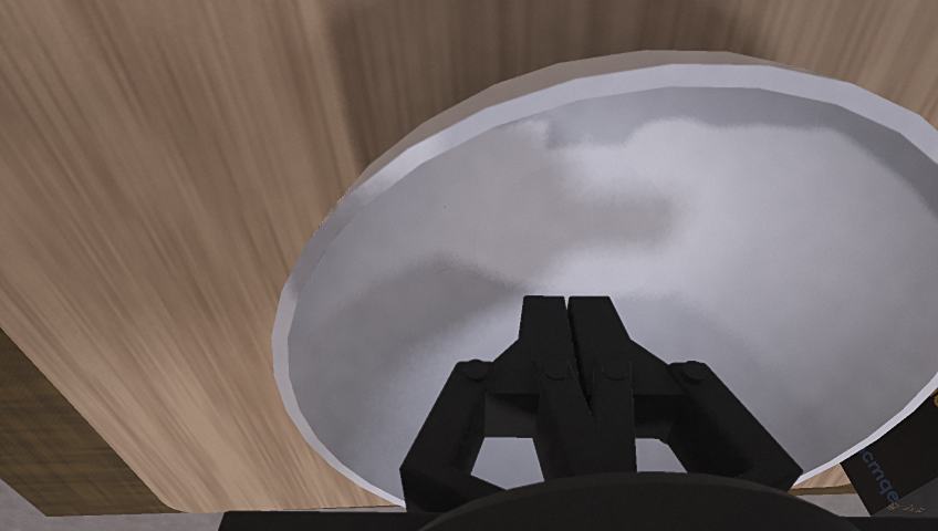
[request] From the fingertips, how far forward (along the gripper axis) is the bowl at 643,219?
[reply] around 3.6 cm
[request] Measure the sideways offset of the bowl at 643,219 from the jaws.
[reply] right by 2.7 cm
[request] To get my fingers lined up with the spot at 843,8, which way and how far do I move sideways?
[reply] right by 6.0 cm
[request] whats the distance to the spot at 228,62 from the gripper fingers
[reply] around 9.8 cm
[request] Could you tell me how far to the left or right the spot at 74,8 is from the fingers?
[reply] left by 10.8 cm
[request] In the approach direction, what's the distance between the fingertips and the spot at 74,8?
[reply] around 3.6 cm
